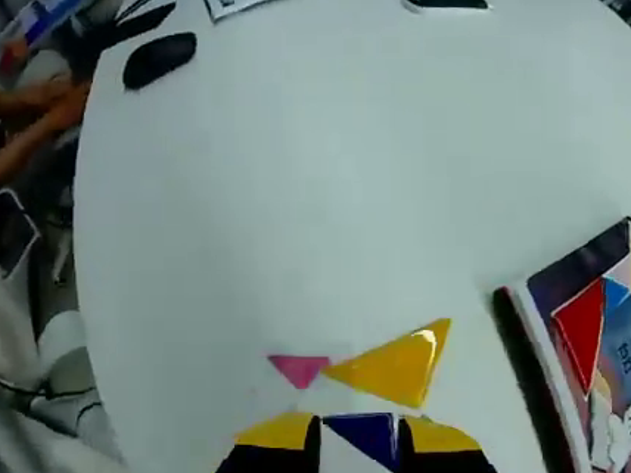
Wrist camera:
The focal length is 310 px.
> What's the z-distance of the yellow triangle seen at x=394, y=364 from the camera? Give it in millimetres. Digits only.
163
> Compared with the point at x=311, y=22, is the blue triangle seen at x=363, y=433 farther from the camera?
No.
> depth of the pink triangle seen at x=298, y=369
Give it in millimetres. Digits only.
169
